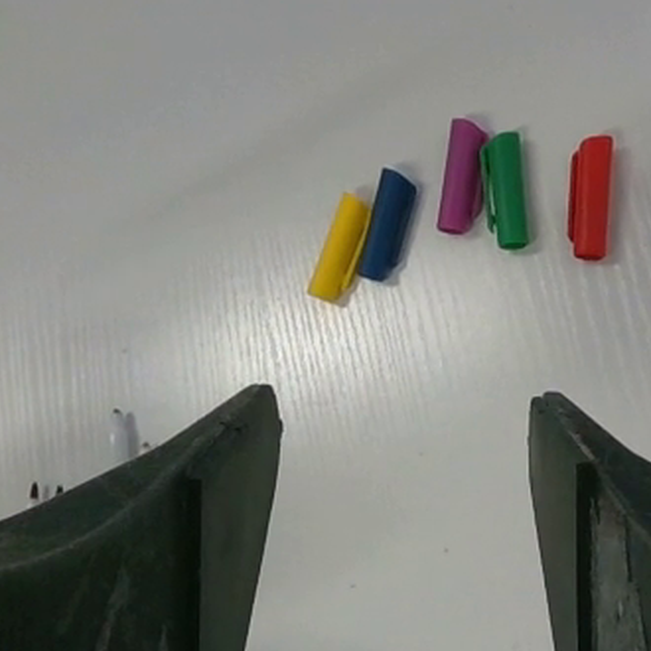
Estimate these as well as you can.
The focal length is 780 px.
Prompt: In the photo, does the red cap at column 590, row 162 lie right or left of the purple cap at column 464, row 192?
Response: right

Prompt: Horizontally in the image, is the red cap at column 590, row 162 on the left or the right of the blue cap at column 399, row 192?
Response: right

Prompt: If someone slid the yellow cap at column 336, row 265 over to the red cap at column 590, row 162, would it travel up or down in the frame?
Response: up

Prompt: is the red cap at column 590, row 162 left or right of the yellow cap at column 336, row 265 in this picture?
Response: right

